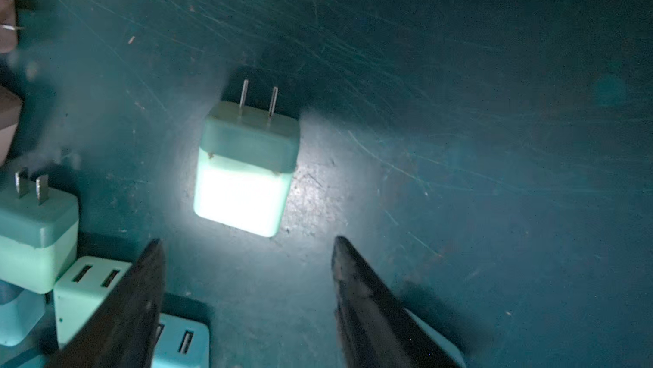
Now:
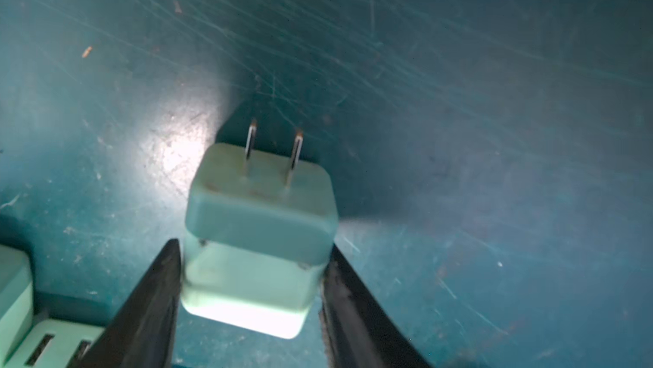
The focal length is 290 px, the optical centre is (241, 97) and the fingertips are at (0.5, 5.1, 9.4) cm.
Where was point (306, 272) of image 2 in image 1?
[279, 179]
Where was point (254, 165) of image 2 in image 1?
[246, 111]
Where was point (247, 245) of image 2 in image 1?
[239, 157]
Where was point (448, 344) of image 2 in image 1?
[397, 269]
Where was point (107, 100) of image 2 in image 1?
[143, 73]
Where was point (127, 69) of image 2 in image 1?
[157, 51]
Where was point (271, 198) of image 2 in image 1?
[257, 126]
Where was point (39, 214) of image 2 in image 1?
[89, 164]
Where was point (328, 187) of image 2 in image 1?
[290, 125]
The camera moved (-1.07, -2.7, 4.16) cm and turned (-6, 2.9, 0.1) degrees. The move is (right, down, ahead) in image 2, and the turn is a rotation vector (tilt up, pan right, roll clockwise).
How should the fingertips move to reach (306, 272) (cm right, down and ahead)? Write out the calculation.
In image 1: (279, 179)
Lens distortion: small
Without the rotation = (279, 179) rotated by (6, -2.9, -0.1) degrees = (264, 147)
Parallax in y = 147 - 272 = -125 px
Pixels from centre = 147 - 97 = 50 px
Depth = (focal length * move down - pixels from centre * move ahead) / parallax = (290 * (-2.7) - 50 * 4.16) / (-125) = (-783 - 208) / (-125) = -991 / (-125) = 7.9 cm
Right of the camera ≈ 1.8 cm
Down from the camera ≈ 4.5 cm
Offset = (right, down, depth) - fingertips = (1.8, 4.5, 7.9) - (0.5, 5.1, 9.4) = (1.3, -0.6, -1.5) cm
If I closed now, would that point be between the fingertips? maybe
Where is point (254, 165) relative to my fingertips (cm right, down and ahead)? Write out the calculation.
In image 1: (246, 111)
Lens distortion: small
Without the rotation = (246, 111) rotated by (6, -2.9, -0.1) degrees = (231, 81)
Parallax in y = 81 - 165 = -84 px
Pixels from centre = 81 - 97 = -16 px
Depth = (focal length * move down - pixels from centre * move ahead) / parallax = (290 * (-2.7) - (-16) * 4.16) / (-84) = (-783 - (-66.56)) / (-84) = -716.44 / (-84) = 8.5 cm
Right of the camera = (x - centre x) * depth / focal length = (254 - 241) * 8.5 / 290 = 0.4 cm
Down from the camera = (y - centre y) * depth / focal length = (165 - 97) * 8.5 / 290 = 2.0 cm
Offset = (right, down, depth) - fingertips = (0.4, 2.0, 8.5) - (0.5, 5.1, 9.4) = (-0.1, -3.1, -0.9) cm
If I closed now, would that point be between the fingertips? no
